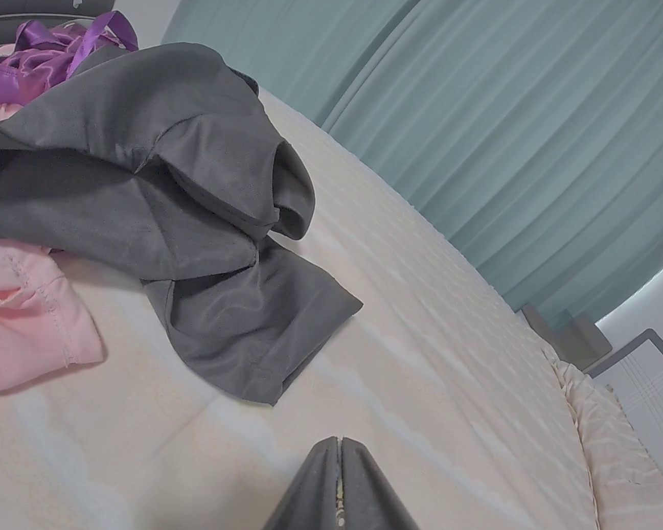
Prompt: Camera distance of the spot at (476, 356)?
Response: approximately 35.9 cm

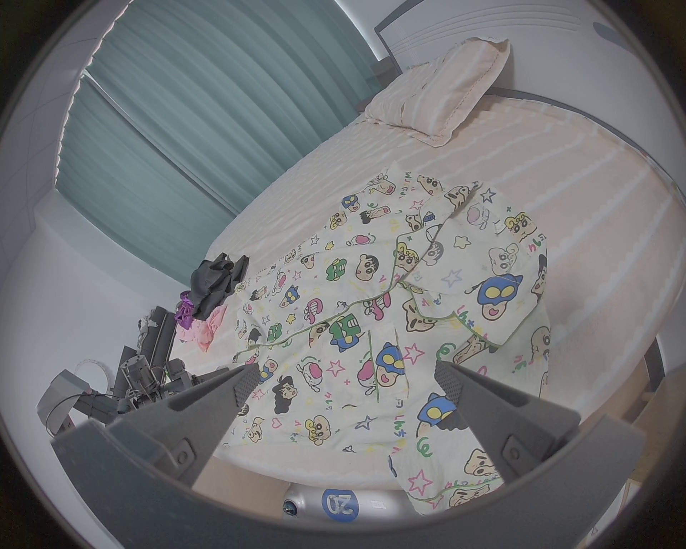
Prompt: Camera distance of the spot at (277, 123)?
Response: approximately 112.3 cm

